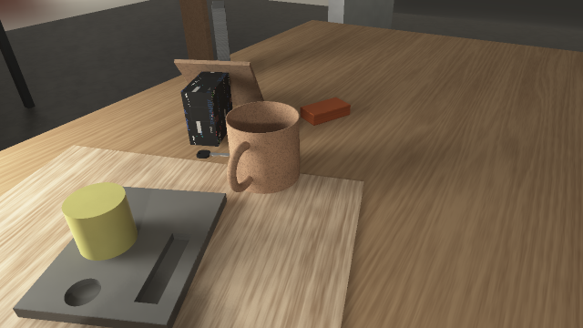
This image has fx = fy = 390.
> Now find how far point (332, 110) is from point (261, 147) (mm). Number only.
226
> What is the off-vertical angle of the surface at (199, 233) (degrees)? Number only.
90
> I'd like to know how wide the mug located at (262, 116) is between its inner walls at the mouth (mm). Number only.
85
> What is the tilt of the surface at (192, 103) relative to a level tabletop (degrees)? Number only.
90
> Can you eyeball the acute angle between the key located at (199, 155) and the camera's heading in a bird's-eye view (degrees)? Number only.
84
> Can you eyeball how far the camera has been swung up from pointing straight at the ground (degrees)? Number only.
57
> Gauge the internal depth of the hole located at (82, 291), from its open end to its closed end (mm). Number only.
7
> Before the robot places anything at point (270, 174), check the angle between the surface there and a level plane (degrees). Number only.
90
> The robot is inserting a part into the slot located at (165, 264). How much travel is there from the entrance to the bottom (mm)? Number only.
9
